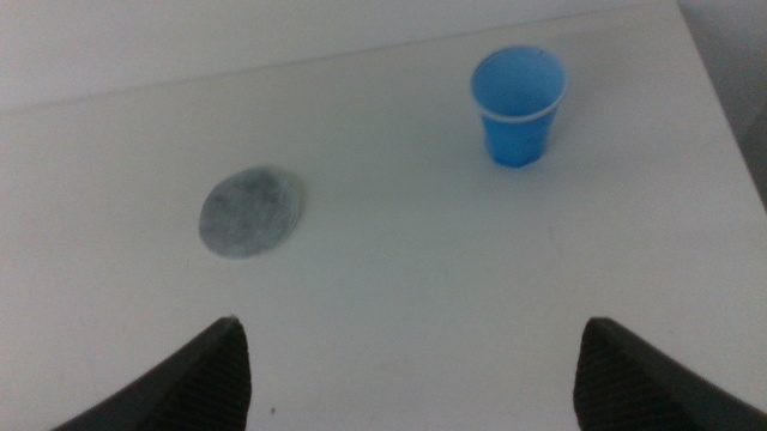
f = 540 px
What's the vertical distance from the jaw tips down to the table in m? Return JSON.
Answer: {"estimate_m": 0.263}
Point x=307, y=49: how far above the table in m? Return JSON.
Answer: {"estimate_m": 0.022}
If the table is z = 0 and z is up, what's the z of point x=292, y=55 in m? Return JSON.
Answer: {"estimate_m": 0.017}
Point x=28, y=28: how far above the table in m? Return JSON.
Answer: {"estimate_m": 0.109}
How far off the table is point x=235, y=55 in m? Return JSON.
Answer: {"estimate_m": 0.031}
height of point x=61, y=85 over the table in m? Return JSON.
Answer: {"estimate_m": 0.034}
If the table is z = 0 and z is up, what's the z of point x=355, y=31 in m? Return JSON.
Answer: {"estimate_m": 0.031}
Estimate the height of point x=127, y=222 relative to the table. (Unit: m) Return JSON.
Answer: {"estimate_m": 0.000}
